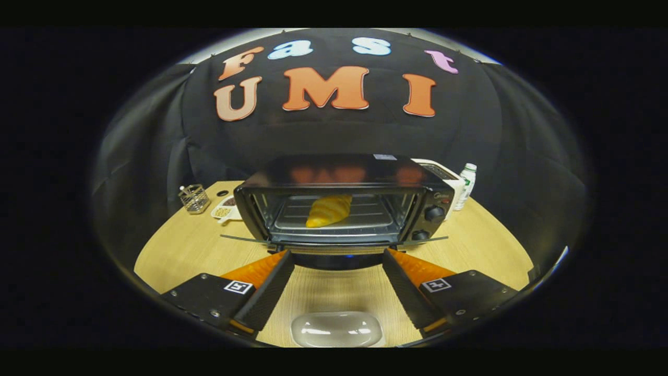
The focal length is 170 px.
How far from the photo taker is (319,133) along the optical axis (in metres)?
0.735

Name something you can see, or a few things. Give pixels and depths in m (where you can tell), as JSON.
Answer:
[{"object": "pale empty plate", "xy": [337, 329]}, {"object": "white bottle", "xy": [466, 185]}, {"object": "white divided dish", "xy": [226, 210], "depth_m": 0.498}, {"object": "toaster oven", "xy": [345, 203], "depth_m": 0.375}, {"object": "small wire basket", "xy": [193, 199]}]

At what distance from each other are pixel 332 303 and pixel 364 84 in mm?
848

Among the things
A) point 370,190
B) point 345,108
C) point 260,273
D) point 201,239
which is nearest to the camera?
point 260,273

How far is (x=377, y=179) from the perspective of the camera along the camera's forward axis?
0.285 metres

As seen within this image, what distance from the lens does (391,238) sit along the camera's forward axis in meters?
0.329

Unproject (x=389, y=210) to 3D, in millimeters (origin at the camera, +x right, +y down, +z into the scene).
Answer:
(125, 42, 400)

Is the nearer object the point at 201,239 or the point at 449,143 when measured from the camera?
the point at 201,239

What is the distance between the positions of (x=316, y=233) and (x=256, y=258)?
160mm

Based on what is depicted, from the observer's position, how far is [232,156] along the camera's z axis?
80.7 centimetres

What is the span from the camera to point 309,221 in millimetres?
350

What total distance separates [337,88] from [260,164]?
0.583 m

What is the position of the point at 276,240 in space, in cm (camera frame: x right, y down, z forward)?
(-12.8, 10.9, 32.9)

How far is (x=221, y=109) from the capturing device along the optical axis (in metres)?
0.641

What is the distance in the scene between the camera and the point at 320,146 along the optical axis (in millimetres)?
770

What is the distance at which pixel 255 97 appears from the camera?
0.621 meters

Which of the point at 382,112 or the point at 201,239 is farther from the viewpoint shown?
the point at 382,112

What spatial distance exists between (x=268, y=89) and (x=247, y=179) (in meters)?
0.637
